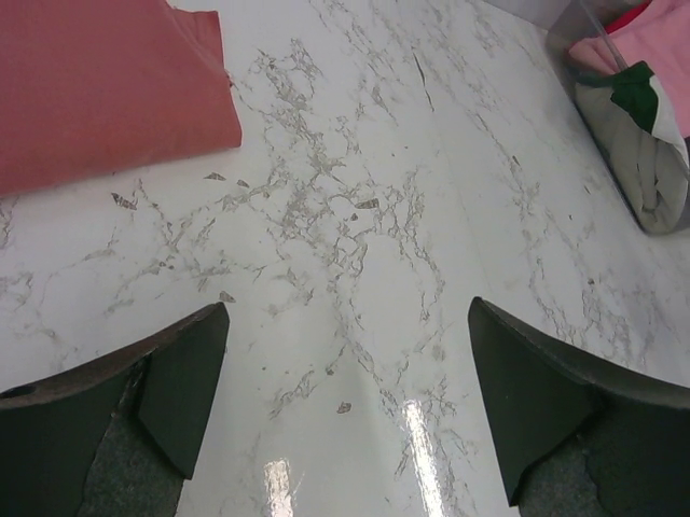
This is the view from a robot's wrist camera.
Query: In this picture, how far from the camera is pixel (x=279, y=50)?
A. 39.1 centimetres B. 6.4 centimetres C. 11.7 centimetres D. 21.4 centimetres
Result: A
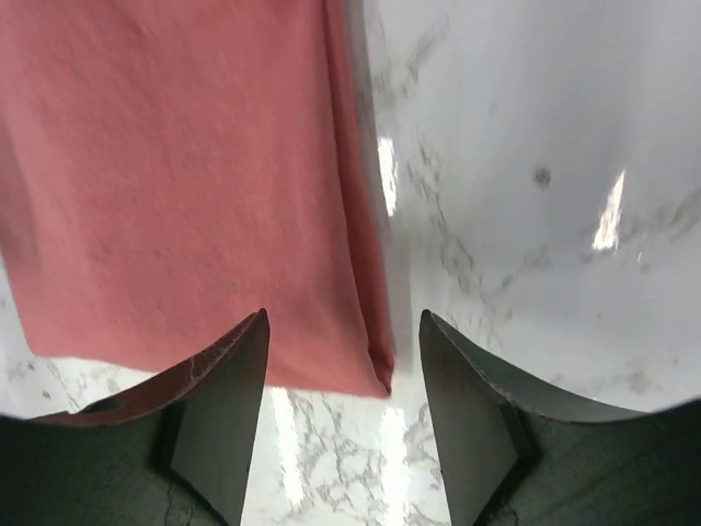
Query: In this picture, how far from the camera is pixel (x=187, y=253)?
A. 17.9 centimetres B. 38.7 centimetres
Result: A
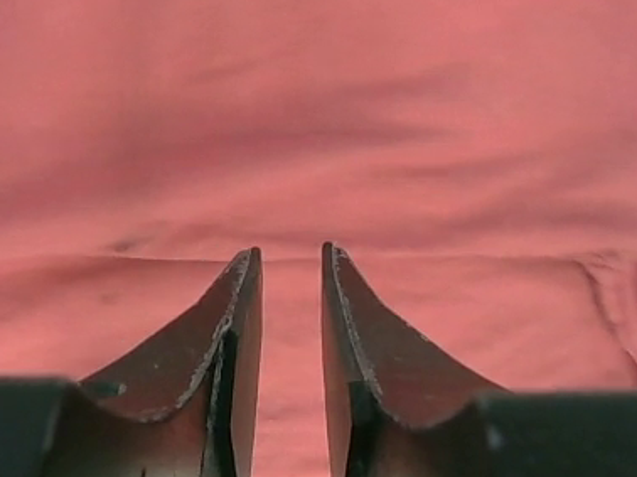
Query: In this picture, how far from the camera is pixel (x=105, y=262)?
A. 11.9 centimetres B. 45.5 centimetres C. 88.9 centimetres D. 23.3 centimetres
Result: D
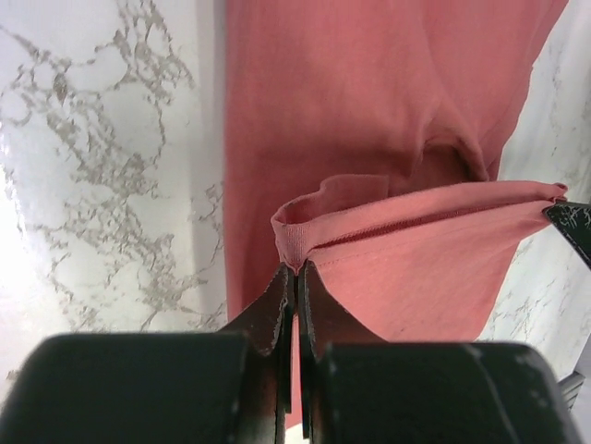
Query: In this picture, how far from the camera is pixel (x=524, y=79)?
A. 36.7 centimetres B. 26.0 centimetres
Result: B
